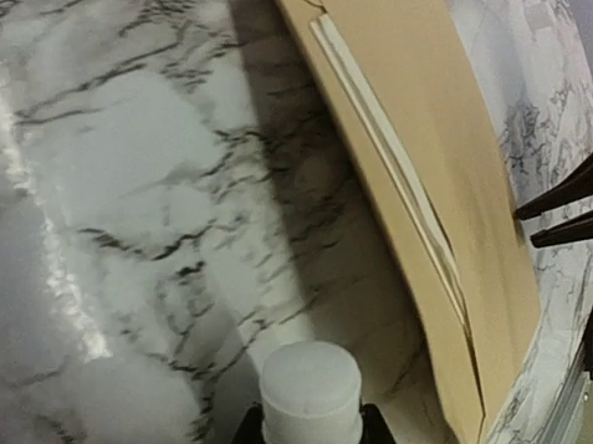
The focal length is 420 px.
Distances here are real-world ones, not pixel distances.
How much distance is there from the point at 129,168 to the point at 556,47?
393 mm

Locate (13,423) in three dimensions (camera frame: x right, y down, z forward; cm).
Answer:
(-5.8, 4.1, 6.6)

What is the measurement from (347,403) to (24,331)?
63 mm

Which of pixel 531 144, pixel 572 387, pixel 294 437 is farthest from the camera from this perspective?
pixel 572 387

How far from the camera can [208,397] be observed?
9.4 centimetres

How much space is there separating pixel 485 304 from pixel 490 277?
0.012m

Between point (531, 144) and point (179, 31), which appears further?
point (531, 144)

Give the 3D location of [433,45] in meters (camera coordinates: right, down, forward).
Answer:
(0.057, -0.074, 0.159)

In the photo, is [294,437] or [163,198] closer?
[294,437]

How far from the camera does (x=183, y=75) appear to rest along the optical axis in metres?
0.094

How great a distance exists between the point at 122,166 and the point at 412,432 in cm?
13.6

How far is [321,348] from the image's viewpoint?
7.2cm

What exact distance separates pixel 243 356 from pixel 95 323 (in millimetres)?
38

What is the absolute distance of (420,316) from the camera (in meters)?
0.142

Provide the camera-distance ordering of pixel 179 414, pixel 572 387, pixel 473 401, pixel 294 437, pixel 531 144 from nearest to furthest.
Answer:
pixel 294 437
pixel 179 414
pixel 473 401
pixel 531 144
pixel 572 387

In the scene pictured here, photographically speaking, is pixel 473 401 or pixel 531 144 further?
pixel 531 144

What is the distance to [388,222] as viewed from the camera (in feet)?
0.425

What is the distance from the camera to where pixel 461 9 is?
190 millimetres

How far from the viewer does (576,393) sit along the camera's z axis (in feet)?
1.015

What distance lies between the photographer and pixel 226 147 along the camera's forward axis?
101 millimetres

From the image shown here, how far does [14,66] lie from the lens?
0.069 m

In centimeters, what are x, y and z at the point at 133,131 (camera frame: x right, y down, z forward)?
(-3.6, -2.0, 8.7)

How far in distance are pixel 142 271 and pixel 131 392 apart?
27 mm
